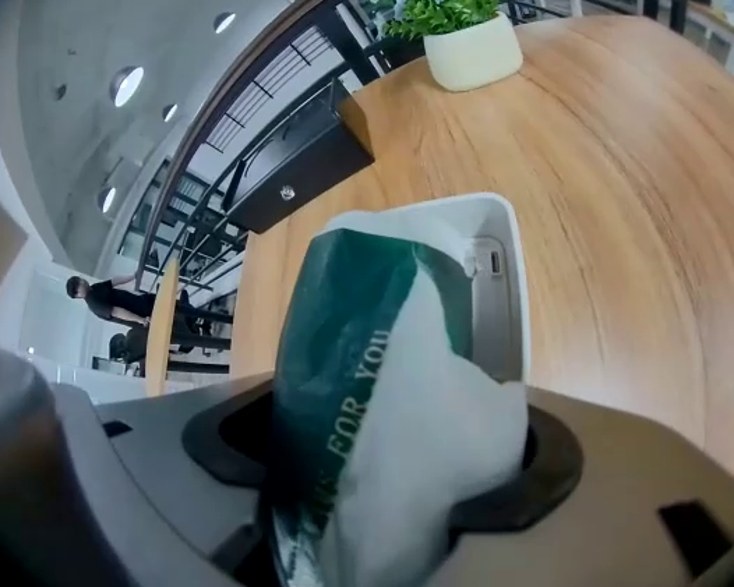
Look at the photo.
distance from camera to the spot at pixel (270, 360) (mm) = 266
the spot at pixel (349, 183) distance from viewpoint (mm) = 256
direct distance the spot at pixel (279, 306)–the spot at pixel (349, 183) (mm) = 190
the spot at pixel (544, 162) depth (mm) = 129
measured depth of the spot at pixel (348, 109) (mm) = 219
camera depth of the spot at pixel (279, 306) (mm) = 278
